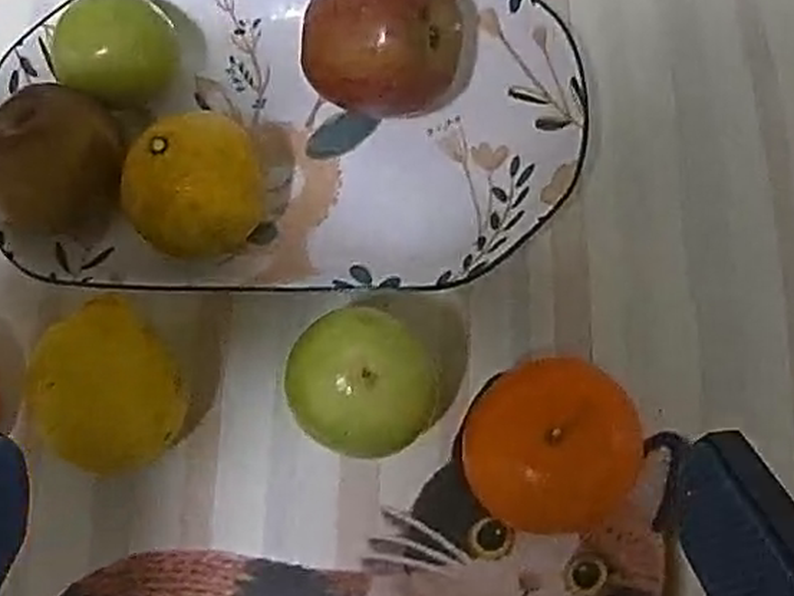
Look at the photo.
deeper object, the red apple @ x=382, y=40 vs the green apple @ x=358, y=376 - the red apple
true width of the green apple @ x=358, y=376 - 5.3 centimeters
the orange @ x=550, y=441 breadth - 6.1 centimeters
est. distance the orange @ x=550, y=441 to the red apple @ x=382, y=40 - 16.0 centimeters
